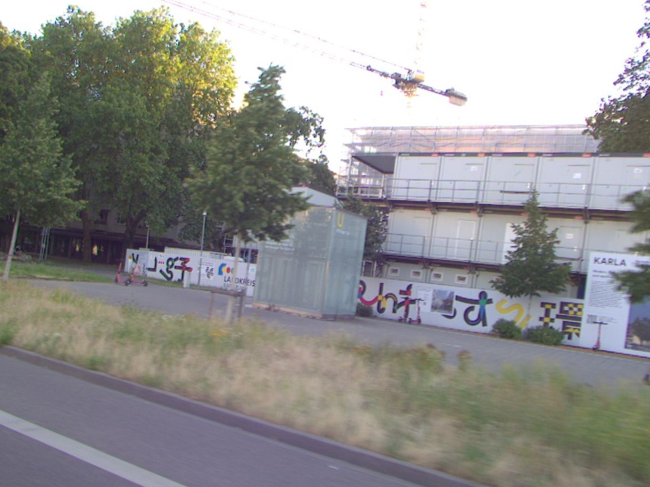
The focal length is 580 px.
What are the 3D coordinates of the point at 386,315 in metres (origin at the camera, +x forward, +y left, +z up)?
(30.50, -3.22, -3.68)

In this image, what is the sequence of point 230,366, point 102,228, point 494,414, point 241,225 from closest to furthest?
1. point 494,414
2. point 230,366
3. point 241,225
4. point 102,228

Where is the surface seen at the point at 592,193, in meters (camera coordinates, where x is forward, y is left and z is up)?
(27.71, -12.36, 2.16)

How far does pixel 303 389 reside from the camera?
23.1 ft

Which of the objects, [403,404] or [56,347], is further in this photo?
[56,347]

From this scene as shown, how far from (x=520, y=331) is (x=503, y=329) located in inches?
27.1

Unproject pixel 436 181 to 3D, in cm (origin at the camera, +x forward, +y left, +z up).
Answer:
(3086, -578, 305)

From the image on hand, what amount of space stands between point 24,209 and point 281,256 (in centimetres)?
973

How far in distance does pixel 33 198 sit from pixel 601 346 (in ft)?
74.5

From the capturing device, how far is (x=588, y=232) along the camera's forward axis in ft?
90.6

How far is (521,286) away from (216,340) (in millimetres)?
18476

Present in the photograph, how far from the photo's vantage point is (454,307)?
2863 cm

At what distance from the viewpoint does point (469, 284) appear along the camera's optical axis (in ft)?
98.4

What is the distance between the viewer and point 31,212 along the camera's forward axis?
16.8m

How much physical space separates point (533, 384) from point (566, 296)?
19859 mm

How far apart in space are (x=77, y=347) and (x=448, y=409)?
5246 mm

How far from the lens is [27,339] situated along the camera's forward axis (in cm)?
855

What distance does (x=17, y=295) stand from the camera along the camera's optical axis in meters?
15.5

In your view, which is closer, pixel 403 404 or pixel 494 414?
pixel 494 414

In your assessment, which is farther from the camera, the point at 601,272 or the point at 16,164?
the point at 601,272

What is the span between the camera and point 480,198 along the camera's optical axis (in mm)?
30209

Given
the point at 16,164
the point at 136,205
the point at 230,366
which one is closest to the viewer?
the point at 230,366

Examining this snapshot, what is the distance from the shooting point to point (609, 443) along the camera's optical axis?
5.68 meters
